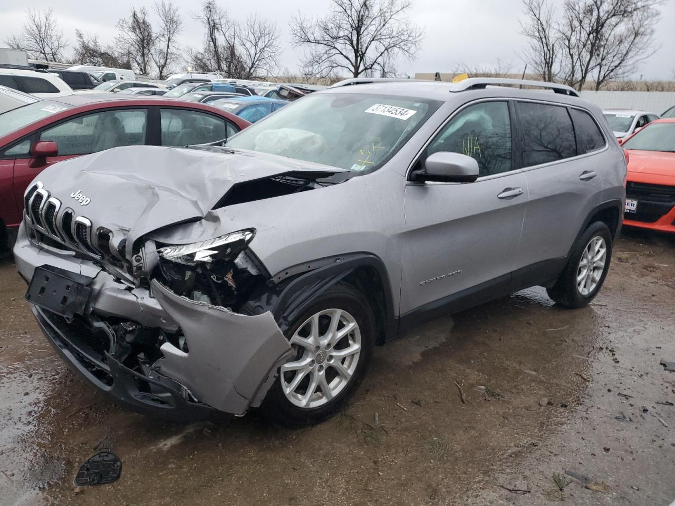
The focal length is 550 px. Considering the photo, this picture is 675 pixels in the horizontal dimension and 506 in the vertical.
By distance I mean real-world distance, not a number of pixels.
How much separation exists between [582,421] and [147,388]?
7.96ft

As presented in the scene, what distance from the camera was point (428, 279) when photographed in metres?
3.29

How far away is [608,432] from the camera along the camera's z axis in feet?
10.2

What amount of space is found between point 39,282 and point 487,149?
2.78 metres

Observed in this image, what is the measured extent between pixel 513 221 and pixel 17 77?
11.2 metres

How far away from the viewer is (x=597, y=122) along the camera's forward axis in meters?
4.76

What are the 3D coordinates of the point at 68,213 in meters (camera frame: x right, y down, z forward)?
(-1.30, -0.19, 2.67)

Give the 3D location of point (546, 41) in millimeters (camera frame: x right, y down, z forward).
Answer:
(10681, -10815, 28172)

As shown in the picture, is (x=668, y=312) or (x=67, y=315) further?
(x=668, y=312)

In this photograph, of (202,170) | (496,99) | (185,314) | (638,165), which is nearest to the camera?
(185,314)

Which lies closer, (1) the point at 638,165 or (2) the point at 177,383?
(2) the point at 177,383

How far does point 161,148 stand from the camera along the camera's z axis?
308 cm

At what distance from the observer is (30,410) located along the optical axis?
3.00 m

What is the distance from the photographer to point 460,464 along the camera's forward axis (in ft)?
9.05

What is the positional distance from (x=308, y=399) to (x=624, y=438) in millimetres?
1786

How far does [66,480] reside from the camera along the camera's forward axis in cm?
247

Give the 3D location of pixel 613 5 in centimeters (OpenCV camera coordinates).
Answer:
(1279, -1147, 2555)

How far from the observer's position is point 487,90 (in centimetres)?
372

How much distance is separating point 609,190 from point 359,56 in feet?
97.4

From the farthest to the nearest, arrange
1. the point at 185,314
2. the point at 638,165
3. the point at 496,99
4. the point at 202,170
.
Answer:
the point at 638,165, the point at 496,99, the point at 202,170, the point at 185,314

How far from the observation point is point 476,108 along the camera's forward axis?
3623 millimetres

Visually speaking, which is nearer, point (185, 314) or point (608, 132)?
point (185, 314)

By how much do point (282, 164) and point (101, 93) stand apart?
14.1 feet
